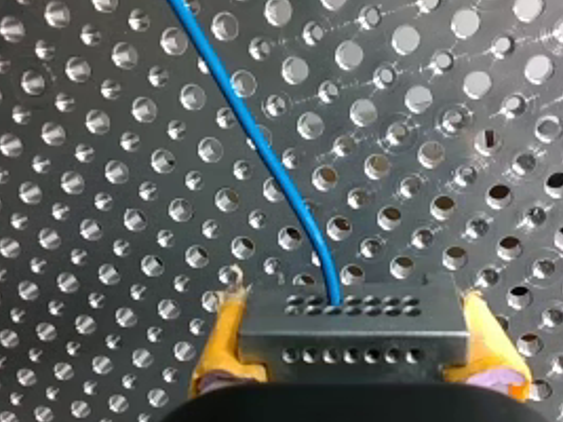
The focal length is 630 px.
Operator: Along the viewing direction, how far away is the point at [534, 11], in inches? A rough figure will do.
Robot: 8 inches
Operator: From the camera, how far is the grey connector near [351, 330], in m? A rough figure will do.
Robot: 0.11 metres
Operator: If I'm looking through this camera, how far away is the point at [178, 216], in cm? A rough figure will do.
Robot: 26 centimetres
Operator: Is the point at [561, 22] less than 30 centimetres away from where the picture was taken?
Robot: Yes
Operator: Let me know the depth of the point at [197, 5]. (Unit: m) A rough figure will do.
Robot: 0.23 metres
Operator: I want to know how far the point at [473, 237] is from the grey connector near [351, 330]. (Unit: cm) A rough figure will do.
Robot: 13 centimetres
